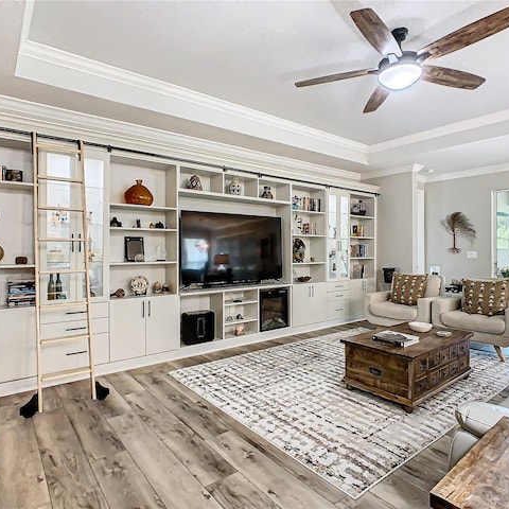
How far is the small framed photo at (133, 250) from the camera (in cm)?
409.4
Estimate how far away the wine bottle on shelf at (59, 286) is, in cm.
343.8
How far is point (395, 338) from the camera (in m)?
3.035
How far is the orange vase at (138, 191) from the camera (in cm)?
398.6
